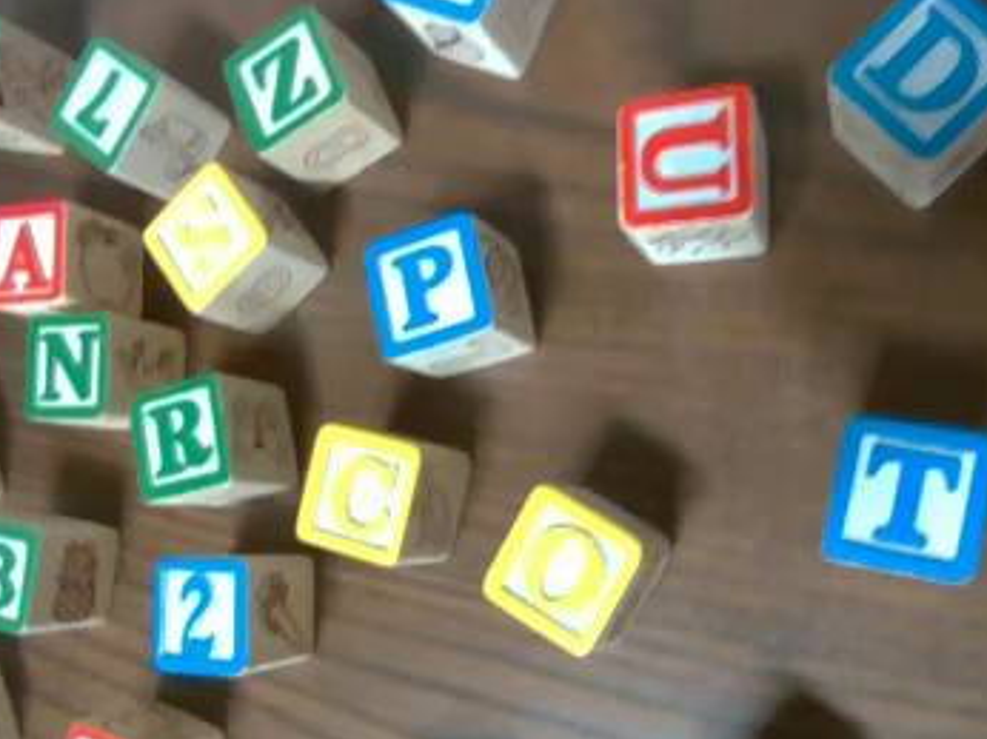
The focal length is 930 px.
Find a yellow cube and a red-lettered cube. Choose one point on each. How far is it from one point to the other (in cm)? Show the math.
Yellow cube: at (583, 557), depth ~ 20.9 cm
Red-lettered cube: at (691, 132), depth ~ 20.4 cm
Difference in the image plane ~ 9.7 cm
Depth difference = 20.9 - 20.4 = 0.5 cm
Total distance = sqrt(difference in the image plane**2 + depth difference**2) = sqrt(9.7**2 + 0.5**2) = 9.7 cm
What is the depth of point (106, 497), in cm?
28.9
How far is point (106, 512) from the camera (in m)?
0.288
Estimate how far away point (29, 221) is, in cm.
26.2
